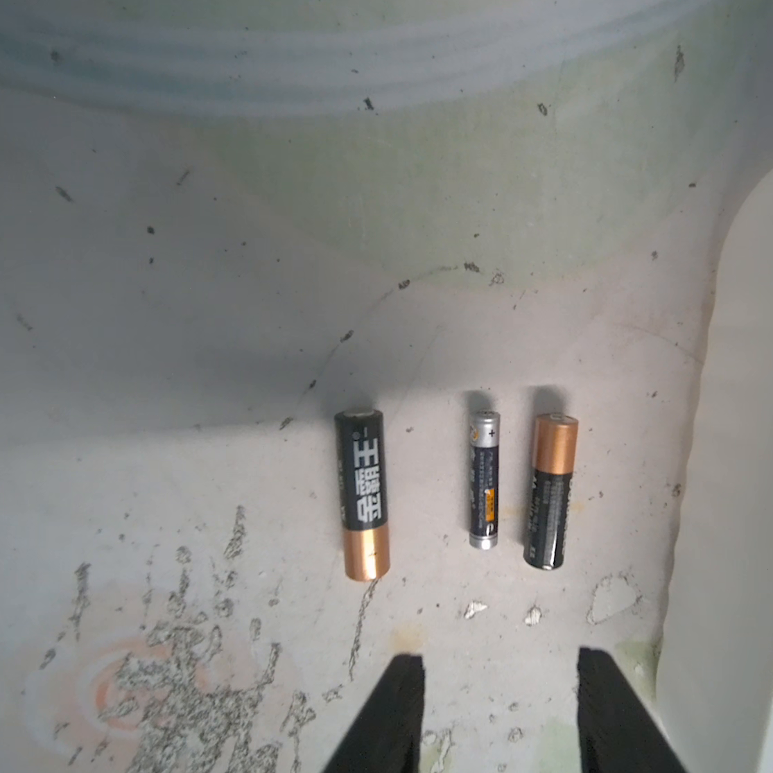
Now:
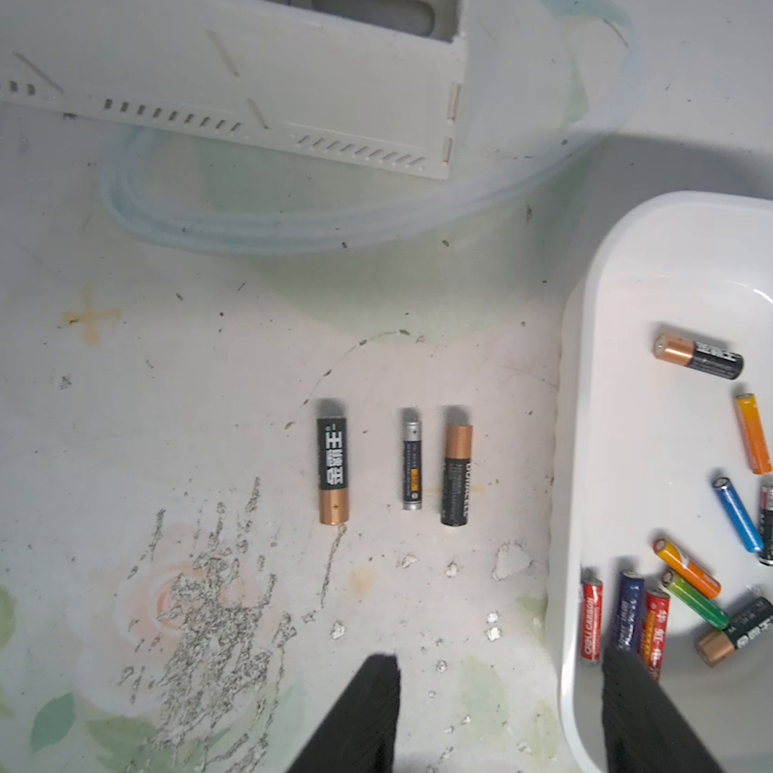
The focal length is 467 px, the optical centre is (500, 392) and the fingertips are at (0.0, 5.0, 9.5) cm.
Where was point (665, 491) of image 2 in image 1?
out of view
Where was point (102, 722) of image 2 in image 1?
out of view
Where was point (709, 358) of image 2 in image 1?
out of view
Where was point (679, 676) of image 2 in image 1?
out of view
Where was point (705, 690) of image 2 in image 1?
out of view
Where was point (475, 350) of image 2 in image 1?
[581, 298]
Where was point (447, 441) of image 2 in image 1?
[537, 444]
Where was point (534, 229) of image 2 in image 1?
[685, 91]
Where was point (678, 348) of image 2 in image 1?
out of view
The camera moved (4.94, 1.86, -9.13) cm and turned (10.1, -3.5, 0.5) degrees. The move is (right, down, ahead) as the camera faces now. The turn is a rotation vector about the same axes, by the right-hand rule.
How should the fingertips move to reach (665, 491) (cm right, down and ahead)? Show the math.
In image 1: out of view, so can't triangulate
Estimated depth ~ 26.3 cm
Right of the camera ~ 9.3 cm
Down from the camera ~ 5.2 cm
From the fingertips = (right, down, depth) - fingertips = (9.3, 5.2, 26.3) - (0.0, 5.0, 9.5) = (9.3, 0.2, 16.8) cm
Would the fingertips close on that exact spot? no
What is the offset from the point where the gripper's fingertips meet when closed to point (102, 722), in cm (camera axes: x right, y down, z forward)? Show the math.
In image 1: out of view, so can't triangulate
Estimated depth ~ 22.2 cm
Right of the camera ~ -19.0 cm
Down from the camera ~ 14.7 cm
From the fingertips = (right, down, depth) - fingertips = (-19.0, 14.7, 22.2) - (0.0, 5.0, 9.5) = (-19.0, 9.7, 12.7) cm
Would the fingertips close on that exact spot? no
